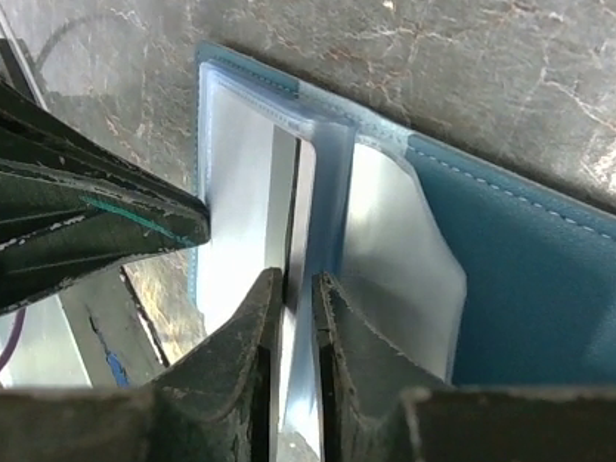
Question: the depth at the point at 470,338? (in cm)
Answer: I'd estimate 11.8 centimeters.

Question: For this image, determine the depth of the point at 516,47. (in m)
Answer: 0.104 meters or so.

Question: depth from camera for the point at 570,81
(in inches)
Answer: Its depth is about 3.8 inches.

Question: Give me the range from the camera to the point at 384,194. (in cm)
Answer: The depth is 12.9 centimeters.

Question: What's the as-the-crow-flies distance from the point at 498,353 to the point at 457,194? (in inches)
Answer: About 1.3 inches.

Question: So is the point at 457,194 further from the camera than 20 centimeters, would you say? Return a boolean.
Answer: False

